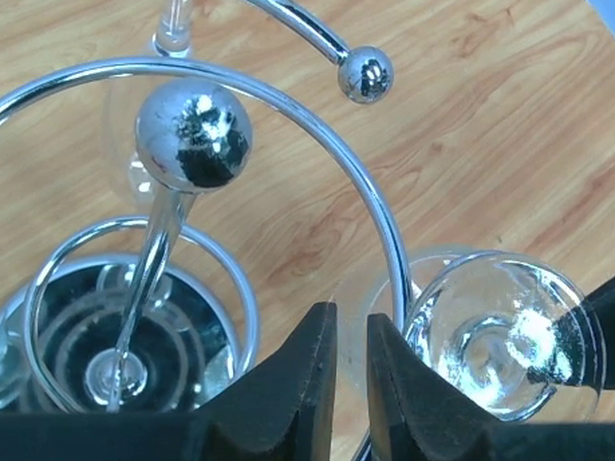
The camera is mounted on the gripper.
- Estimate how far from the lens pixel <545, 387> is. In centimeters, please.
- About 14.8 cm.
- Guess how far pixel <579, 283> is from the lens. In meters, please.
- It's roughly 0.460 m from the lens.
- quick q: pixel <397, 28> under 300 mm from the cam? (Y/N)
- N.
